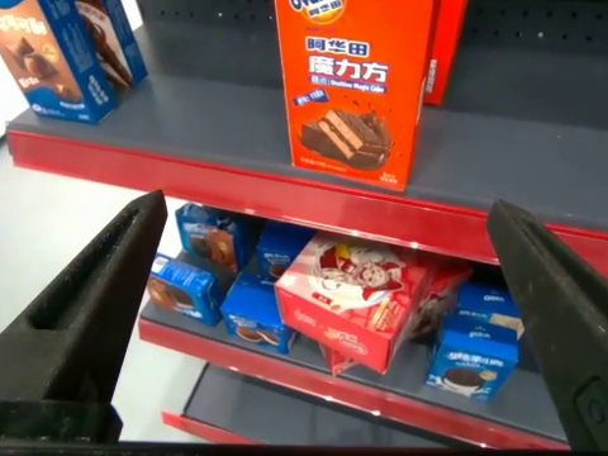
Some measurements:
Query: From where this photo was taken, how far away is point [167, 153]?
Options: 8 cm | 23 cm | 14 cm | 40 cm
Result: 40 cm
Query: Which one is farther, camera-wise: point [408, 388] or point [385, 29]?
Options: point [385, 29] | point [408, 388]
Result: point [408, 388]
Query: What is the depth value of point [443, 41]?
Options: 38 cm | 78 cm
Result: 38 cm
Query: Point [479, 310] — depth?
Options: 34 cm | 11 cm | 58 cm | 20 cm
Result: 58 cm
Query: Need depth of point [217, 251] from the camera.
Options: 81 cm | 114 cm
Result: 81 cm
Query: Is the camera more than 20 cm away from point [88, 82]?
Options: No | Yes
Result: Yes
